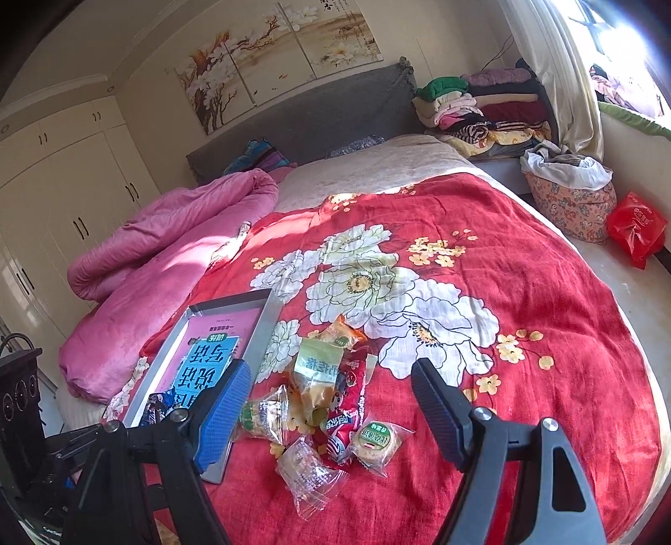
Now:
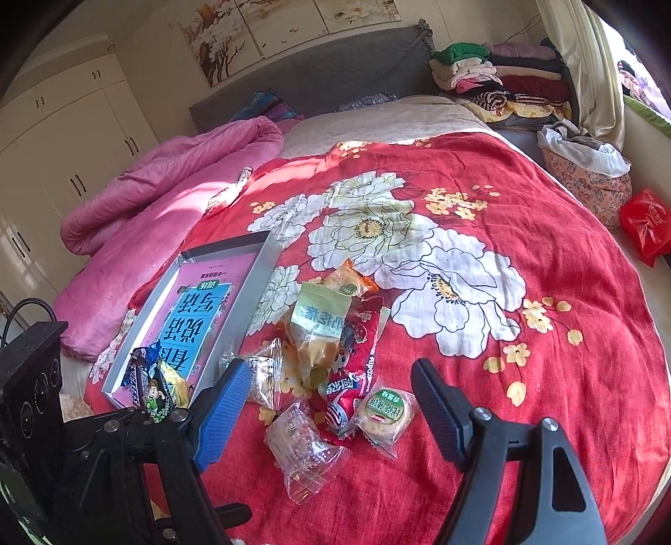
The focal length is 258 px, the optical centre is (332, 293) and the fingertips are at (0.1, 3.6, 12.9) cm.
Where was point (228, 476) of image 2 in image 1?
[244, 502]
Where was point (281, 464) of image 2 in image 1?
[290, 487]
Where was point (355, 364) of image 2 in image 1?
[348, 404]
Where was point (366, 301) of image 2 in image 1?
[355, 352]
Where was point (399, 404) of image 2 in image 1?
[386, 434]
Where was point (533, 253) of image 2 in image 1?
[505, 292]
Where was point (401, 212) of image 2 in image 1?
[387, 266]
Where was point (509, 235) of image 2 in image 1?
[484, 278]
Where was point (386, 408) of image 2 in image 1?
[376, 437]
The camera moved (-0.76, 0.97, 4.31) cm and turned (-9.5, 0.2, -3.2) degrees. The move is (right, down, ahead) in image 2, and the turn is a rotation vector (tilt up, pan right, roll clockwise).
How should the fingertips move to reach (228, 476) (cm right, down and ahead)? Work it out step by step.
Match in image 1: (244, 502)
Lens distortion: too large to triangulate
Estimated depth ~ 16.8 cm
Right of the camera ~ -9.0 cm
Down from the camera ~ 15.8 cm
From the fingertips = (right, down, depth) - fingertips = (-9.0, 15.8, 16.8) - (0.1, 3.6, 12.9) = (-9.1, 12.2, 3.9) cm
Between the fingers? no
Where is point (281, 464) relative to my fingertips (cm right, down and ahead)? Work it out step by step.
Match in image 1: (290, 487)
Lens distortion: too large to triangulate
Estimated depth ~ 15.1 cm
Right of the camera ~ -3.6 cm
Down from the camera ~ 12.1 cm
From the fingertips = (right, down, depth) - fingertips = (-3.6, 12.1, 15.1) - (0.1, 3.6, 12.9) = (-3.7, 8.5, 2.2) cm
Between the fingers? no
